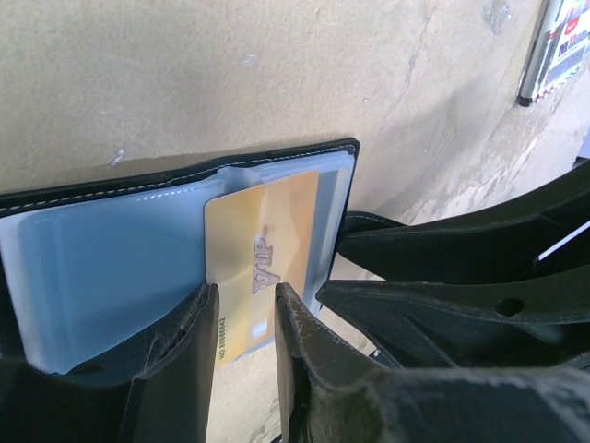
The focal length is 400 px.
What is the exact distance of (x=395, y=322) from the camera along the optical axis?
181mm

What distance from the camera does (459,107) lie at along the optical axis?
0.841 feet

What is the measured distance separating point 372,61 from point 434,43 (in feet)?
0.166

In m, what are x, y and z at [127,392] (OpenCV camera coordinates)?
(-0.021, 0.022, 0.048)

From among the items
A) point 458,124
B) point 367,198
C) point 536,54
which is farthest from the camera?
point 536,54

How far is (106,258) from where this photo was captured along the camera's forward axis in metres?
0.117

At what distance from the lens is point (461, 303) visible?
0.157 m

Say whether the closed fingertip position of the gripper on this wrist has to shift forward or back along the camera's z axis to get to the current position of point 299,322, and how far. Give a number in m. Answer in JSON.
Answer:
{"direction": "back", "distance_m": 0.045}

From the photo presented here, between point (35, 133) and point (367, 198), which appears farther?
point (367, 198)

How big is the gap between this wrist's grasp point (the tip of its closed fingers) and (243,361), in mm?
79

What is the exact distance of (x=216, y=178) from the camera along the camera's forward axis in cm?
13.6

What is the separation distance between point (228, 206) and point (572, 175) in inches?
5.71

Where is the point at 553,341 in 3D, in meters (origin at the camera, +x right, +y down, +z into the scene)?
(0.091, 0.042, 0.144)

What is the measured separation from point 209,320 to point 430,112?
18.2 centimetres

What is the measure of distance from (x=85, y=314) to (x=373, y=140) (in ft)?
0.501

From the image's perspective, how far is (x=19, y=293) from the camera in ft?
0.339

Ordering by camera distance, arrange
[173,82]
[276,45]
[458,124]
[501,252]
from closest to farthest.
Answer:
[173,82], [276,45], [501,252], [458,124]

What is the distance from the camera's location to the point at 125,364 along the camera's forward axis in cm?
7.1

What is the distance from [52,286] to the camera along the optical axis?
10.8 cm

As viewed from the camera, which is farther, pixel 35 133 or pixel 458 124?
pixel 458 124

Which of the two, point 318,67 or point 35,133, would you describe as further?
point 318,67

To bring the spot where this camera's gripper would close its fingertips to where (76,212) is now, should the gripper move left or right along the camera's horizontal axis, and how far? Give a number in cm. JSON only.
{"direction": "left", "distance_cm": 4.3}

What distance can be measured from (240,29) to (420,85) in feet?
0.400

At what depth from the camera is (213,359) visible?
129mm

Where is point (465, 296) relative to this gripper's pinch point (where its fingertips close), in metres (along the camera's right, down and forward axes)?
(0.084, 0.003, 0.011)

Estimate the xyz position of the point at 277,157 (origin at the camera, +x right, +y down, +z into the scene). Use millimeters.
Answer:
(-7, -25, 158)

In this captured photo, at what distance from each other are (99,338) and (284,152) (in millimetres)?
96
